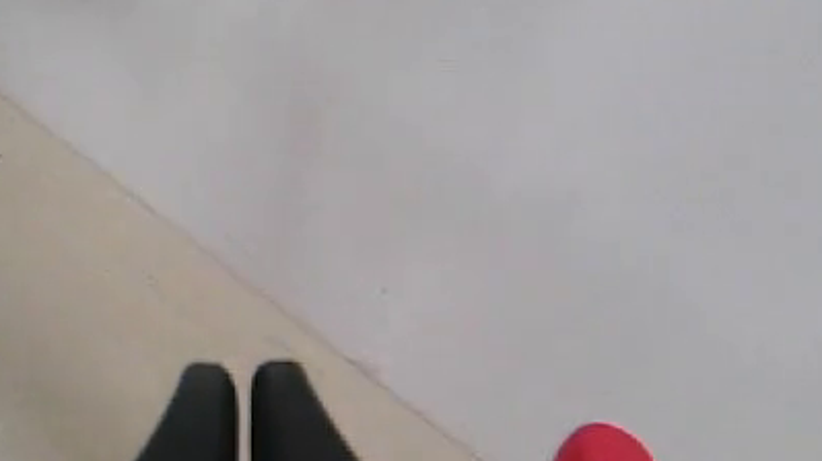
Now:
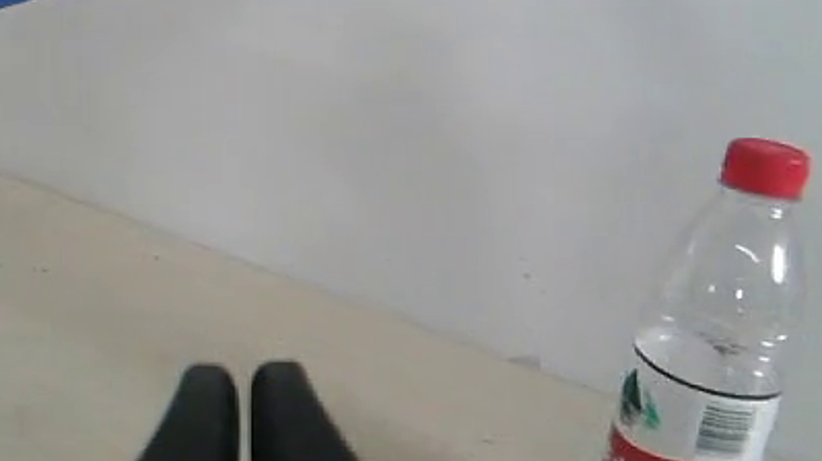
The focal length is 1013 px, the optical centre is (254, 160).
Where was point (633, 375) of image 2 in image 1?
out of view
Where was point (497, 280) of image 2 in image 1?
[354, 286]
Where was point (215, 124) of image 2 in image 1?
[86, 14]
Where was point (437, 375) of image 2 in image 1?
hidden
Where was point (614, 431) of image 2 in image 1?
out of view
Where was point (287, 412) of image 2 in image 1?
on the gripper
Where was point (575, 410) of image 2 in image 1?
[395, 448]
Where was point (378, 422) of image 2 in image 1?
hidden
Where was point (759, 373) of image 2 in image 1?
out of view
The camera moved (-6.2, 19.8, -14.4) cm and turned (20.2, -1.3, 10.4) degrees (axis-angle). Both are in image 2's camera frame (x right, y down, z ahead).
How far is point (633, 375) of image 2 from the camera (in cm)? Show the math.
Same point in image 1: out of view, so can't triangulate
Depth by eye ≈ 47.7 cm
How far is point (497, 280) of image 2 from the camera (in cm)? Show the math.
Same point in image 1: (354, 286)
Lens distortion: small
With the camera's turn undone = (354, 286) rotated by (-20.2, 1.3, -10.4) degrees = (449, 655)
Parallax in y = 655 - 280 = 375 px
Pixels from centre = 655 - 160 = 495 px
Depth = (focal length * move down - pixels from centre * move ahead) / parallax = (1013 * 19.8 - 495 * (-14.4)) / 375 = (20057.4 - (-7128)) / 375 = 27185.4 / 375 = 72.5 cm
